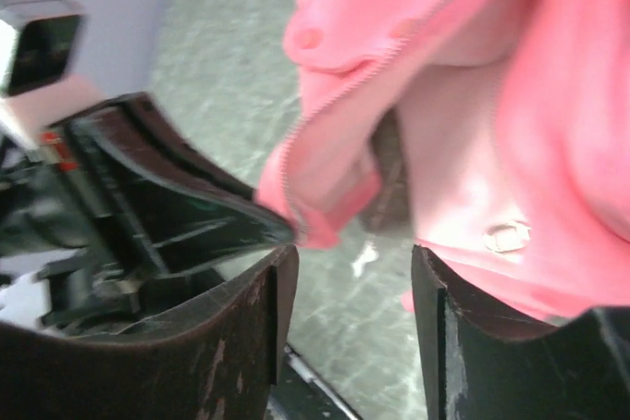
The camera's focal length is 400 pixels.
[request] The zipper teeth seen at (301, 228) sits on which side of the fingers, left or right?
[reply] left
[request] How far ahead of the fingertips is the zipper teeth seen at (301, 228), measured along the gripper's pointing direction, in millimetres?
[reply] 62
